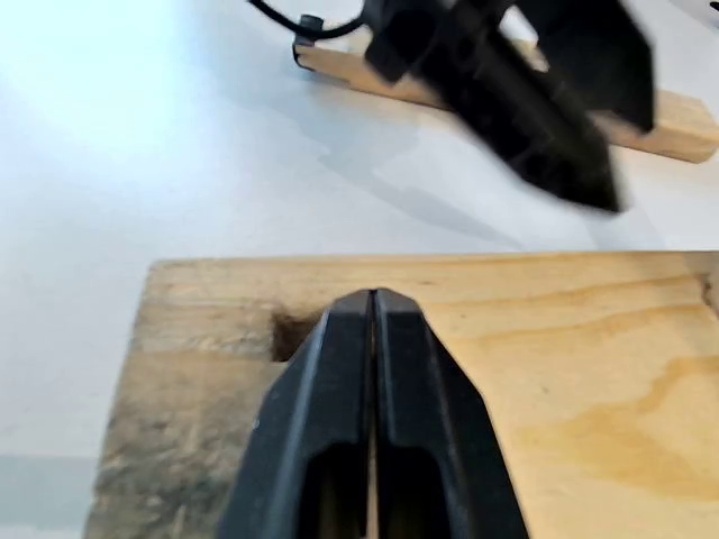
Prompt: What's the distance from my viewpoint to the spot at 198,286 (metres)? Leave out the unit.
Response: 0.105

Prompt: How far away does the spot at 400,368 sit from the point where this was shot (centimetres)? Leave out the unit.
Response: 6.5

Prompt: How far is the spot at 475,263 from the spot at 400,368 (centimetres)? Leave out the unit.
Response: 6.8

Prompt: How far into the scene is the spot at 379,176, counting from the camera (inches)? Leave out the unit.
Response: 6.7

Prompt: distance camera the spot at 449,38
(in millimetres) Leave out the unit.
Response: 103

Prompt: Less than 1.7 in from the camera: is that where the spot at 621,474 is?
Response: No

